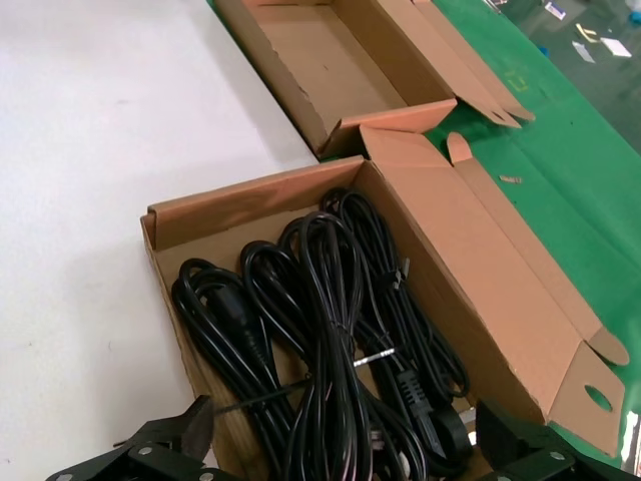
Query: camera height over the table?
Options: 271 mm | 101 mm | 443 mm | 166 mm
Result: 271 mm
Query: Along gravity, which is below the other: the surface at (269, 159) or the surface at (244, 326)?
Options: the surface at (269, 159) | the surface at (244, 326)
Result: the surface at (269, 159)
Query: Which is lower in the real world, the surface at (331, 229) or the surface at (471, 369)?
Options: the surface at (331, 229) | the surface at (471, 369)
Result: the surface at (471, 369)
